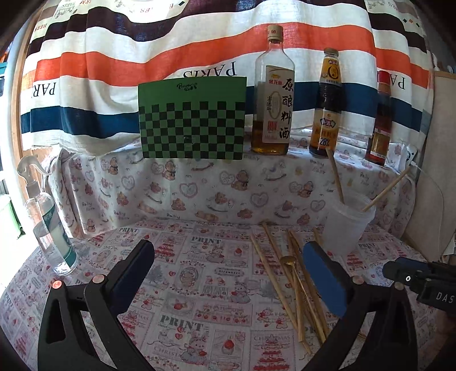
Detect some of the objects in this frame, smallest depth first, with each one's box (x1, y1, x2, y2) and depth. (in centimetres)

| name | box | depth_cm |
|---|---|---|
| wooden chopstick | [287, 233, 316, 333] | 17.6 |
| wooden chopstick | [293, 270, 305, 342] | 19.1 |
| wooden chopstick | [326, 147, 345, 204] | 20.1 |
| wooden chopstick | [262, 221, 294, 288] | 24.0 |
| wooden chopstick | [251, 234, 312, 354] | 24.3 |
| white plastic cup | [322, 191, 376, 257] | 24.4 |
| green checkered box | [138, 76, 246, 160] | 24.6 |
| glass cooking wine bottle | [251, 25, 295, 155] | 24.9 |
| metal spoon | [280, 255, 326, 344] | 25.7 |
| wooden chopstick | [287, 231, 316, 329] | 29.6 |
| wooden chopstick | [288, 229, 330, 337] | 31.7 |

